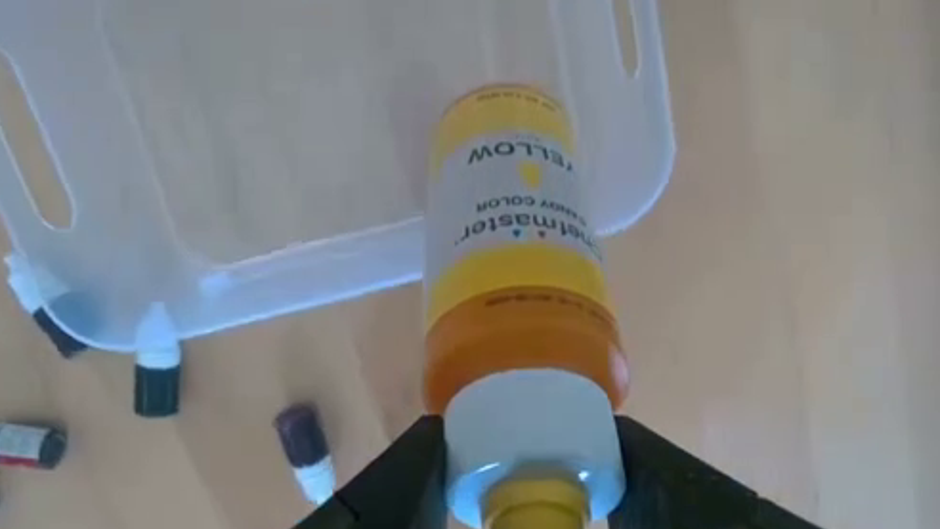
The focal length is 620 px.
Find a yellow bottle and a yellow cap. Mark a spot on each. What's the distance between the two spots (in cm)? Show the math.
Yellow bottle: at (524, 356), depth ≈ 9.2 cm
Yellow cap: at (534, 507), depth ≈ 8.2 cm
Offset across the image ≈ 2.0 cm
Depth offset = 9.2 - 8.2 = 1.0 cm
Distance = √(offset across the image² + depth offset²) = √(2.0² + 1.0²) = 2.2 cm
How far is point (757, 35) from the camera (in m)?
0.24
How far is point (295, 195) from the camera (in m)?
0.26
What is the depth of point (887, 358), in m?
0.28
